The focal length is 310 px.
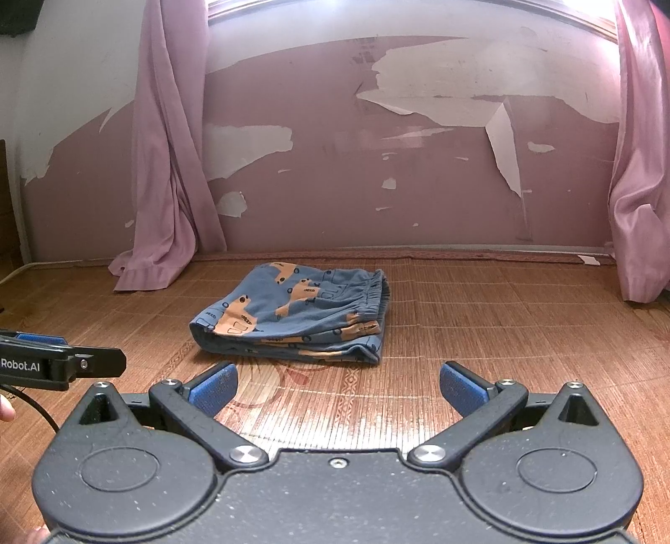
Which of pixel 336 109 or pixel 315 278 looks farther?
pixel 336 109

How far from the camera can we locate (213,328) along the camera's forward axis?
347 millimetres

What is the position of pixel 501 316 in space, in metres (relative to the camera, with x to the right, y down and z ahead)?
(0.220, 0.027, 0.398)

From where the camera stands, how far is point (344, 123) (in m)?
0.57

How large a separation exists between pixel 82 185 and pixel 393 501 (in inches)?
44.28

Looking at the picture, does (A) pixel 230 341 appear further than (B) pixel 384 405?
Yes

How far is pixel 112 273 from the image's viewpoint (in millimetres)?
627

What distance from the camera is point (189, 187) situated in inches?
24.29

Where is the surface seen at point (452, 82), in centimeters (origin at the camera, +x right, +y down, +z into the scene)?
(21.7, -41.5, 48.6)

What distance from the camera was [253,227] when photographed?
0.70 m

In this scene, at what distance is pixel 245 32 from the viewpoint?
51.1 cm

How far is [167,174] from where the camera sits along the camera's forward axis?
57.9 centimetres

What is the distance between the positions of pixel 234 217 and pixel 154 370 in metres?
0.46

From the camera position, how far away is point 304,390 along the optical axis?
30.8cm

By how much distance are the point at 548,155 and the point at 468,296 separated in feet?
1.16

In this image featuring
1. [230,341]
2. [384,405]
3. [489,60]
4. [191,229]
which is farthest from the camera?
[191,229]

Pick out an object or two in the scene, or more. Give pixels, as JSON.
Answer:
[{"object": "thin black cable", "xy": [41, 411]}, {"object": "bright window", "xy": [573, 7]}]

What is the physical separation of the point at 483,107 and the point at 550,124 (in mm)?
144
